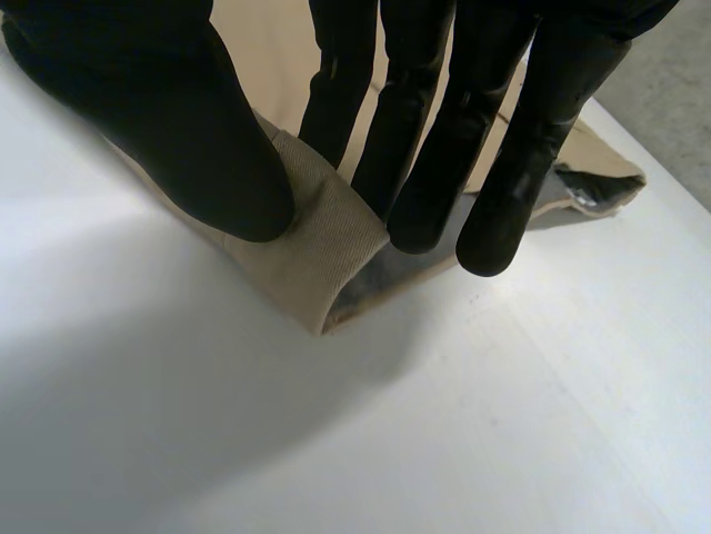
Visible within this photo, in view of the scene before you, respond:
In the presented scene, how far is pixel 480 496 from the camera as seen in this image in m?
0.138

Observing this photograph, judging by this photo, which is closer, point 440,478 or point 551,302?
point 440,478

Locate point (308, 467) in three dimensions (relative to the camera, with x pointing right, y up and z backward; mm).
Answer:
(-12, -56, -119)

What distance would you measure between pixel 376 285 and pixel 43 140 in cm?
12.0

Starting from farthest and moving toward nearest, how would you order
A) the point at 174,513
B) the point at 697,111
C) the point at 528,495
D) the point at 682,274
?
the point at 697,111 > the point at 682,274 > the point at 528,495 > the point at 174,513

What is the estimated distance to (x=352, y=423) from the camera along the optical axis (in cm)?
13.2

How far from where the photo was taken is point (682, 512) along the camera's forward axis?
0.179m

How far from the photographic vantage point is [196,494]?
0.343 feet

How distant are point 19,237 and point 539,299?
21.4cm

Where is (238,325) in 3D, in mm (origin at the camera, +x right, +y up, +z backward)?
(-34, -19, -132)

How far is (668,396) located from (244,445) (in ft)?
0.740

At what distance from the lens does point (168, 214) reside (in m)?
0.143

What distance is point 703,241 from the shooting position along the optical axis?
1.496ft

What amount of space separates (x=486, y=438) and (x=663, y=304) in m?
0.223

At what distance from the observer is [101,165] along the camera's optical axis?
5.57 inches

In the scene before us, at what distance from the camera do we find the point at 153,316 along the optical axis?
0.401 feet

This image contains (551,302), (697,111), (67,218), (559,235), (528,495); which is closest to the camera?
(67,218)

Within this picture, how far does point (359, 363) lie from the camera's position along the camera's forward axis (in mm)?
145

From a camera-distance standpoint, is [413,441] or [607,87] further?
[607,87]

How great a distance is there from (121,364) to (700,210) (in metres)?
0.668

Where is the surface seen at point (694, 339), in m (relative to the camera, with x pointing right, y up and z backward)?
(0.226, -0.050, -0.285)

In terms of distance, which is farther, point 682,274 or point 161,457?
point 682,274

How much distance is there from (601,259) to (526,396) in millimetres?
161
